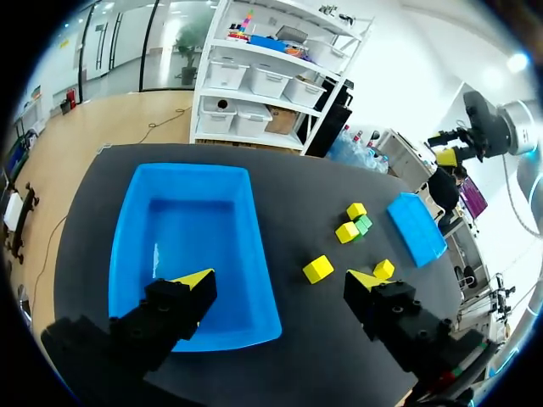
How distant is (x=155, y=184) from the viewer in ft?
0.730

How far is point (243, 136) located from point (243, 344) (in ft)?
5.155

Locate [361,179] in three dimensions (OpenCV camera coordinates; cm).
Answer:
(26.5, -9.1, 53.6)

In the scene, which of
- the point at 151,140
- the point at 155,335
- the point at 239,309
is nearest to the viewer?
the point at 155,335

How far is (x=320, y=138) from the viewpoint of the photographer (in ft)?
5.857

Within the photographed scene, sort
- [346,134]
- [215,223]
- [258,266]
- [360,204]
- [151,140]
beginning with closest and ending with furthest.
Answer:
1. [258,266]
2. [215,223]
3. [360,204]
4. [151,140]
5. [346,134]

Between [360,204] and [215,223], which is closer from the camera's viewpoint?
[215,223]

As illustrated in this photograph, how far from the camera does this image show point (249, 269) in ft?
0.679

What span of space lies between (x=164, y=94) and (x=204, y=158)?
2.646 metres

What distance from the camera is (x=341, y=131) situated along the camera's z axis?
1.807 meters

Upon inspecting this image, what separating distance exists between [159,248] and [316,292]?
0.789 ft

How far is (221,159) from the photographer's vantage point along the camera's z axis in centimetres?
35.5

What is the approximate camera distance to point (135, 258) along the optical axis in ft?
0.541

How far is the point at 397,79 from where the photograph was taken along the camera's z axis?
5.308 ft

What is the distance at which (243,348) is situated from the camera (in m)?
0.166

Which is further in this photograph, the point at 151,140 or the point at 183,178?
the point at 151,140

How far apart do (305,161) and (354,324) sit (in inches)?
15.71

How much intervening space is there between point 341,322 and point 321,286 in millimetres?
72

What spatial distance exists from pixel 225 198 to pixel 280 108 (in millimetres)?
1476

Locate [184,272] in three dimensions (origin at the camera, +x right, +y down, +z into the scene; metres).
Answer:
(-0.126, 0.086, 0.201)

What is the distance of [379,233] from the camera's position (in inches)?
15.82

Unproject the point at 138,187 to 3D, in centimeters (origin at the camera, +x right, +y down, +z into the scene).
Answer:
(-19.2, -2.7, 18.6)

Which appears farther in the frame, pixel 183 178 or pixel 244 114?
pixel 244 114
